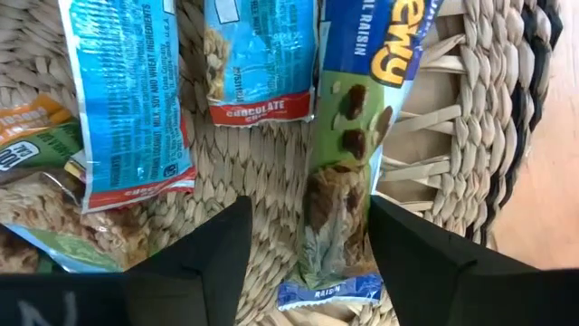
The depth gap between the surface at (342, 158) and the farther surface at (465, 177) is 2.4 centimetres.
The actual distance between the raisin granola bar at (339, 196) and the wicker basket at (470, 118) is close to 5.7 centimetres.
The real-world distance between the surface at (481, 29) and the surface at (465, 177) is approximately 5.1 centimetres.
Measured from the camera, the wicker basket at (470, 118) is 10.2 centimetres away.
